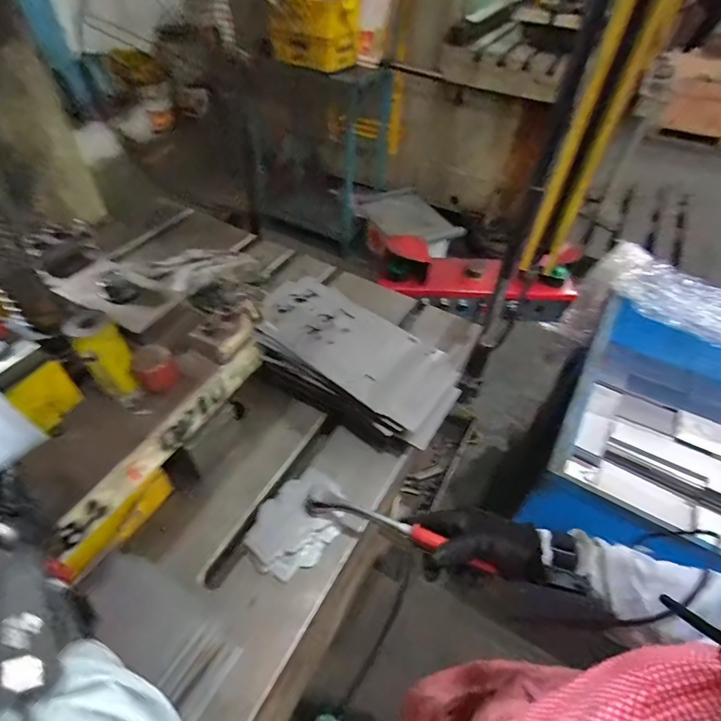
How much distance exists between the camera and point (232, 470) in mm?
569

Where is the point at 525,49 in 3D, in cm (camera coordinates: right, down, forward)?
(79.4, -149.2, 207.0)

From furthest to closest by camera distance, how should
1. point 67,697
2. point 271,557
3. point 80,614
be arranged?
point 271,557 → point 80,614 → point 67,697

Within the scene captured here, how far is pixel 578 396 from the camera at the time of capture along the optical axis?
140.4 centimetres

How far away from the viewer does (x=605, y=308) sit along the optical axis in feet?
4.654

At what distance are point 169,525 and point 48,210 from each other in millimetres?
664

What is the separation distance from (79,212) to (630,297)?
5.036ft

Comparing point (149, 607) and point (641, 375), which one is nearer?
point (149, 607)

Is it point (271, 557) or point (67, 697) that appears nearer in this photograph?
point (67, 697)

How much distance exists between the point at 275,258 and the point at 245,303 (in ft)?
1.228

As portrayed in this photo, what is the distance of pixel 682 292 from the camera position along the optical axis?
1394mm

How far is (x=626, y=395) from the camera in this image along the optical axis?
57.68 inches

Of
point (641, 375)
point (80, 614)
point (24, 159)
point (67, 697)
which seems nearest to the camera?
point (67, 697)

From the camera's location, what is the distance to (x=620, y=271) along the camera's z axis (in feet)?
4.676

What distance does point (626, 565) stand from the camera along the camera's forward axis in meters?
0.403

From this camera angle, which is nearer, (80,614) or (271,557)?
(80,614)

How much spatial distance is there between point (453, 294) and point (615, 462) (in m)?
0.724

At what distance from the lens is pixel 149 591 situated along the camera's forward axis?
0.447m

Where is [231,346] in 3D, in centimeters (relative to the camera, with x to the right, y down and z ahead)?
(-15.2, -1.6, 50.6)

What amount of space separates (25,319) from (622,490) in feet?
4.906

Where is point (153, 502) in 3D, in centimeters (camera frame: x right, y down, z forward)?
(-23.6, 16.1, 49.0)

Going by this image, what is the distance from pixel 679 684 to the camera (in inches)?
8.34

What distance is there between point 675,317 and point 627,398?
0.296 metres
